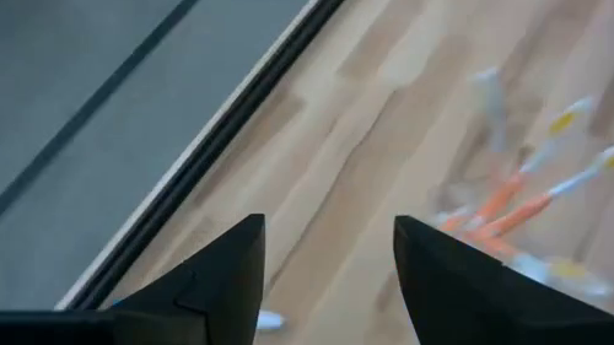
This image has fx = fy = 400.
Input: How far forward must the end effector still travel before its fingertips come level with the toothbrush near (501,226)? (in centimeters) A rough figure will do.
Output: around 24 cm
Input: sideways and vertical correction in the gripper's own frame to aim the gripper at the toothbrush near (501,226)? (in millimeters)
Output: right 189 mm, down 134 mm
